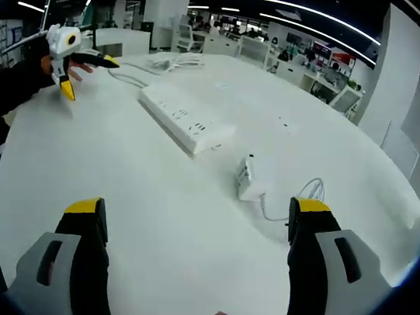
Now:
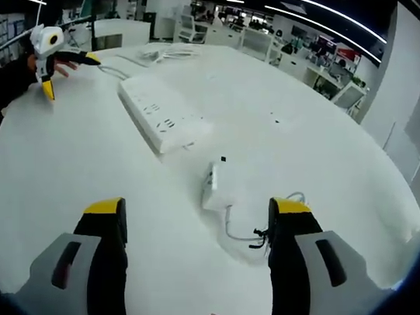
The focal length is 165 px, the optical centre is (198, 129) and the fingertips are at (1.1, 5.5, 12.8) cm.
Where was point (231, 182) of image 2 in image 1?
[265, 174]
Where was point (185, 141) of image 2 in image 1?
[214, 143]
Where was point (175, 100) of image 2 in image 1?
[200, 106]
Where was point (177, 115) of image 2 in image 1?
[205, 119]
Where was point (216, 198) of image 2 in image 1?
[253, 188]
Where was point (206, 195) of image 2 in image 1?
[242, 187]
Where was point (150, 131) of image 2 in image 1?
[181, 134]
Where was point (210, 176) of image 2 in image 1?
[245, 170]
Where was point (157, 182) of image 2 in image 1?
[195, 180]
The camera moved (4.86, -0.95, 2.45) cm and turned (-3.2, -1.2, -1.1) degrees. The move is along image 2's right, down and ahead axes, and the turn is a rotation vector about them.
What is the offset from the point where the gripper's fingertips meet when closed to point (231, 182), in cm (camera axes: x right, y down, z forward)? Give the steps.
Same point in image 1: (265, 174)
Lens distortion: too large to triangulate
Depth ≈ 16.0 cm
Right of the camera ≈ 3.4 cm
Down from the camera ≈ 5.5 cm
Offset = (right, down, depth) - fingertips = (3.4, 5.5, 16.0) - (1.1, 5.5, 12.8) = (2.3, 0.0, 3.2) cm
Between the fingers? no
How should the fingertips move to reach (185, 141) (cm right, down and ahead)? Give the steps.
Same point in image 1: (214, 143)
Lens distortion: small
Without the rotation = (214, 143) rotated by (3.2, 1.2, 1.1) degrees = (217, 134)
Shift in x = 217 - 185 = 32 px
Pixels from centre = 217 - 198 = 19 px
Depth = (focal length × move right - pixels from centre × move ahead) / shift = (165 × 4.86 - 19 × 2.45) / 32 = (801.9 - 46.55) / 32 = 755.35 / 32 = 23.6 cm
Right of the camera = (x - centre x) × depth / focal length = (185 - 198) × 23.6 / 165 = -1.9 cm
Down from the camera = (y - centre y) × depth / focal length = (141 - 129) × 23.6 / 165 = 1.7 cm
Offset = (right, down, depth) - fingertips = (-1.9, 1.7, 23.6) - (1.1, 5.5, 12.8) = (-3.0, -3.8, 10.8) cm
Between the fingers? no
